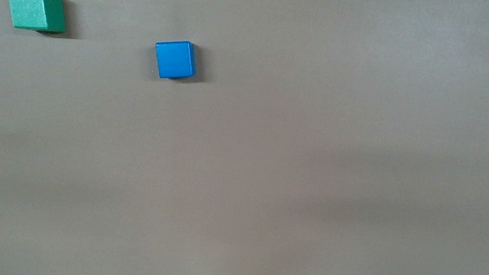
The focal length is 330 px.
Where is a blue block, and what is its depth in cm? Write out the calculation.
Location: (173, 54)
Endpoints: (157, 61), (194, 58)
Size in pixels = sqrt((194 - 157)**2 + (61 - 58)**2) = 37 px
True size ~ 5.4 cm
Depth = focal length * true size / size in pixels = 330 * 5.4 / 37 = 48.2 cm
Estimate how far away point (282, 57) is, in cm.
52.9
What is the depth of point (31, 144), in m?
0.570
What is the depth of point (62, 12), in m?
0.497
